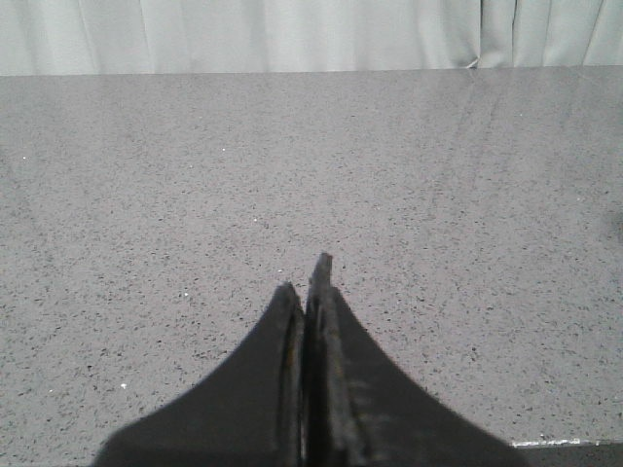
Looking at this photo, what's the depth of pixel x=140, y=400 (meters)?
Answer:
0.279 meters
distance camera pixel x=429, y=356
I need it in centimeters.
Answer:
30.3 centimeters
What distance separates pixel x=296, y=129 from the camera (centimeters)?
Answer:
59.2 centimeters
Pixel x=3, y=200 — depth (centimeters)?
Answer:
45.9 centimeters
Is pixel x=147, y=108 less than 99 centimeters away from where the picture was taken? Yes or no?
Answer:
yes
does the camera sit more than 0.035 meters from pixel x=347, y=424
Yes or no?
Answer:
yes
